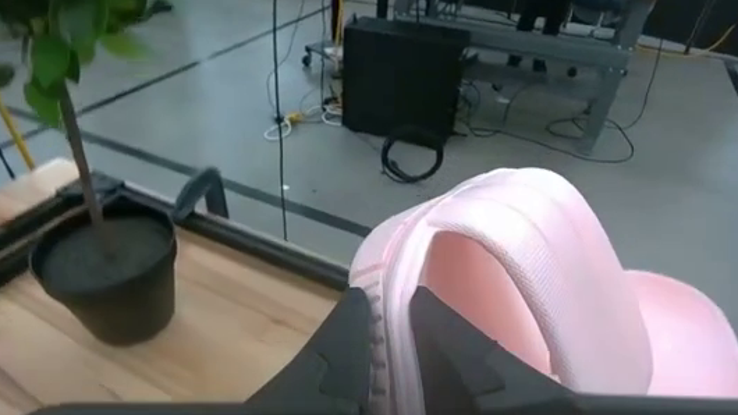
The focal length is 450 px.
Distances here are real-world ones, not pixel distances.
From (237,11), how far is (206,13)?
261 millimetres

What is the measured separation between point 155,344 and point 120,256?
0.097 metres

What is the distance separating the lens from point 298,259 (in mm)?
508

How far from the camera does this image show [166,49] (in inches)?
126.34

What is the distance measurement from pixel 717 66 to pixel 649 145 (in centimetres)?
177.2

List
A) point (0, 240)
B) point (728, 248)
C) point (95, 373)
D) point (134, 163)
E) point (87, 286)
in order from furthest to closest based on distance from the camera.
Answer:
point (134, 163)
point (728, 248)
point (0, 240)
point (95, 373)
point (87, 286)

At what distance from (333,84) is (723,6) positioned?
293.0 cm

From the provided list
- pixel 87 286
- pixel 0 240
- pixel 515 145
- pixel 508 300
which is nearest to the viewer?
pixel 508 300

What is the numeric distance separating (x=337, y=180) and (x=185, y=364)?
1746mm

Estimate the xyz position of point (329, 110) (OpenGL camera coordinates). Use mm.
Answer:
(-238, 570, -2680)

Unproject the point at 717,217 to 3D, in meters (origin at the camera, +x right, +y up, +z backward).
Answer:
(1.566, -0.049, -2.080)

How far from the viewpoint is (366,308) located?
3.65 inches

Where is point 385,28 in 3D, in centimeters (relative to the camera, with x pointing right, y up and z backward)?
(7.4, 85.8, -220.1)

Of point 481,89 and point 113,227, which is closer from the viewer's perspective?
point 113,227

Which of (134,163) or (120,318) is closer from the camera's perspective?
(120,318)

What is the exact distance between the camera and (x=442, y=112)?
7.411 feet

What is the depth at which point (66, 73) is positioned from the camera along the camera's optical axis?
25.4 centimetres

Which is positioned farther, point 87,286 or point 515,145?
point 515,145

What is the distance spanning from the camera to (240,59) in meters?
3.281

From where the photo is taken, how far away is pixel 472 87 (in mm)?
2661

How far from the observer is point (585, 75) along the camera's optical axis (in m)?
2.457

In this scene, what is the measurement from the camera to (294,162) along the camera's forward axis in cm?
223.2

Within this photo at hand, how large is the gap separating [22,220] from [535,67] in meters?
2.530
